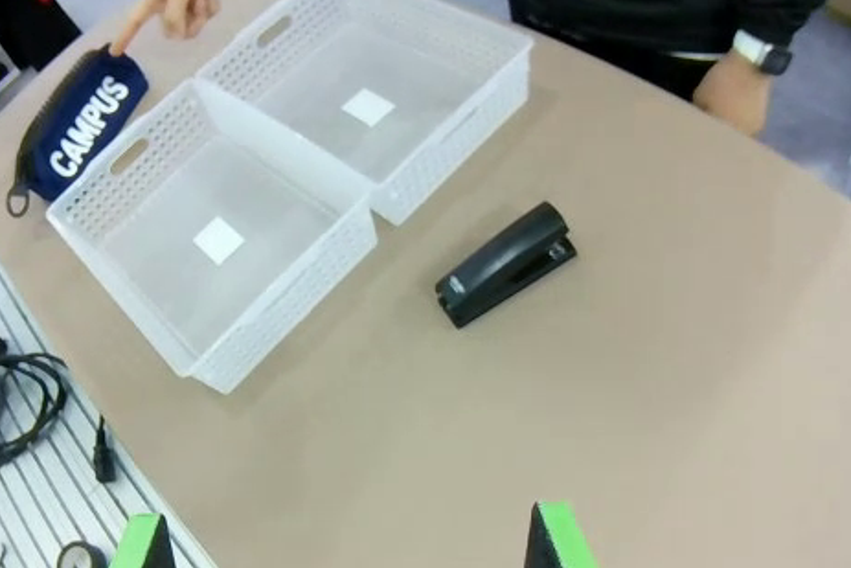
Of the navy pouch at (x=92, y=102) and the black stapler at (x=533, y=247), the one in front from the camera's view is the black stapler.
